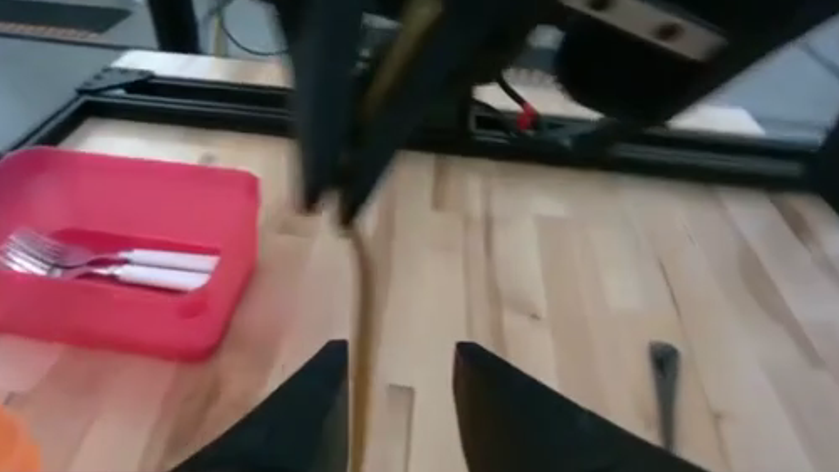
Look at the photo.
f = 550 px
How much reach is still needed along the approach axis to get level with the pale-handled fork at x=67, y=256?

0.274 m

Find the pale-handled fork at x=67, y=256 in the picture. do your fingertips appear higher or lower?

lower

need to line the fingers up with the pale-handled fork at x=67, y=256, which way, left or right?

left

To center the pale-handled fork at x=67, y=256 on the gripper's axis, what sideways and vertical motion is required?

0.218 m left, 0.070 m down

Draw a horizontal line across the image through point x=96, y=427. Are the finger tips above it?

yes

